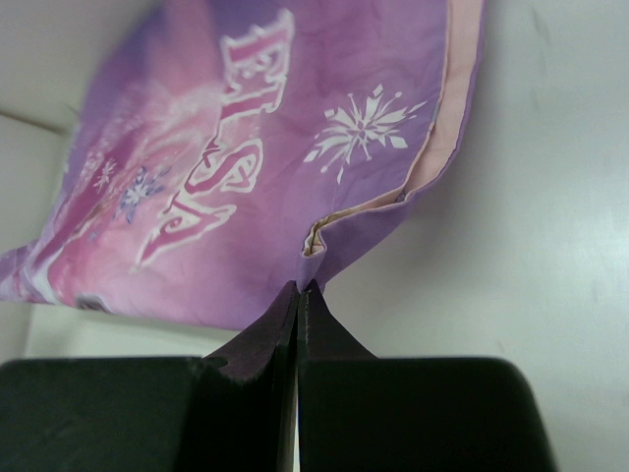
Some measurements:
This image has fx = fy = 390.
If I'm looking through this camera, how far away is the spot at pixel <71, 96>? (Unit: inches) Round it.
27 inches

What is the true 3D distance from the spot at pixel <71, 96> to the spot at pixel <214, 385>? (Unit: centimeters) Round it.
81 centimeters

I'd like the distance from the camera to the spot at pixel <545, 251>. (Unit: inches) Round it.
8 inches

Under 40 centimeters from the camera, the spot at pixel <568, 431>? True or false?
true

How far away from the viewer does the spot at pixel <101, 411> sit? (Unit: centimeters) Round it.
3 centimeters

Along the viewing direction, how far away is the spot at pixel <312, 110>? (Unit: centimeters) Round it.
28 centimeters

